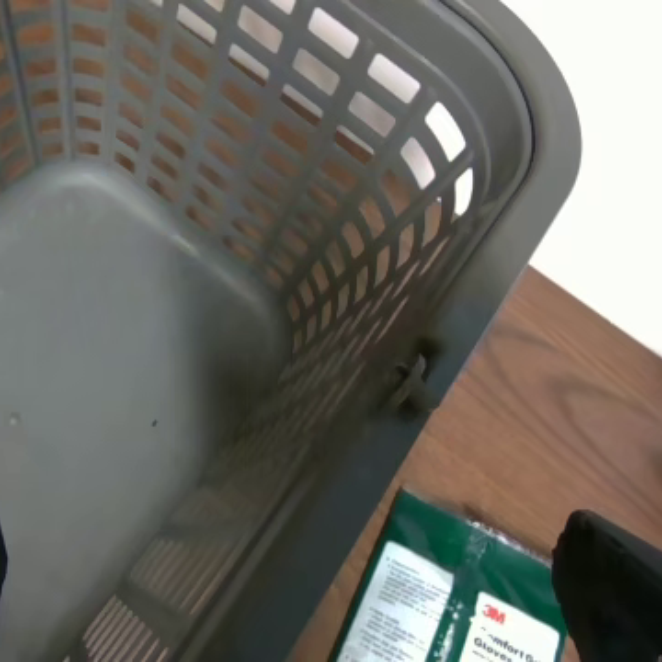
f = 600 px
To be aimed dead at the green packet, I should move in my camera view down.
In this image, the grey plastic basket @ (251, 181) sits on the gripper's left.
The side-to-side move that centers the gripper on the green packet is 0.12 m to the right.
